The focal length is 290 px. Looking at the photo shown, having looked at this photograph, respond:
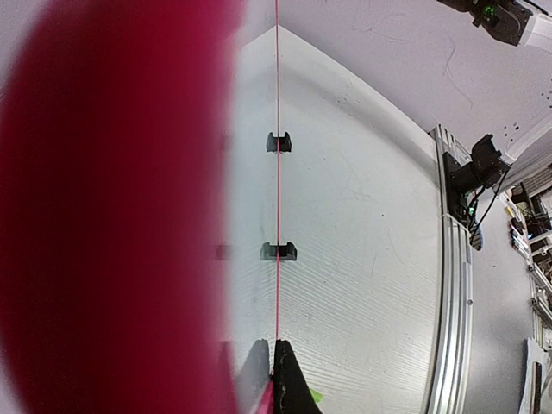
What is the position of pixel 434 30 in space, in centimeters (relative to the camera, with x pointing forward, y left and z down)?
(51.0, -37.2, -38.4)

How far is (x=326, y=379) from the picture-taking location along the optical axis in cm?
28.6

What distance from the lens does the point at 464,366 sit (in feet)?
1.201

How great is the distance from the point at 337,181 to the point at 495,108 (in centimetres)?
55.2

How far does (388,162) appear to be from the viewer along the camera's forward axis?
1.715ft

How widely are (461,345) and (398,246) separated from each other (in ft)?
0.725

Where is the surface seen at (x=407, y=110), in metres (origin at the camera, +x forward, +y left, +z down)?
(0.687, -0.364, -0.238)

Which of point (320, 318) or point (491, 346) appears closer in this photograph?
point (320, 318)

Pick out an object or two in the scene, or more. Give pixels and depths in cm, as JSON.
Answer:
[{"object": "whiteboard", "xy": [277, 129], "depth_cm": 42.9}]

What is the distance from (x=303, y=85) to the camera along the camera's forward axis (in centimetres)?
51.7

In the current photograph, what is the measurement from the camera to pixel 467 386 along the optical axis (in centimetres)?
35.3

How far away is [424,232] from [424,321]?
16.5 cm

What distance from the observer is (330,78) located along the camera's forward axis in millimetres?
573

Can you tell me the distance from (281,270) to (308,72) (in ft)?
1.334

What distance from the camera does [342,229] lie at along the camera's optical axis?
39.4 centimetres

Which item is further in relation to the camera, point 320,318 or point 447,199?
point 447,199

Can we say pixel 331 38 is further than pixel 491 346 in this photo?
Yes

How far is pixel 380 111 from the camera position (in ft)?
1.985
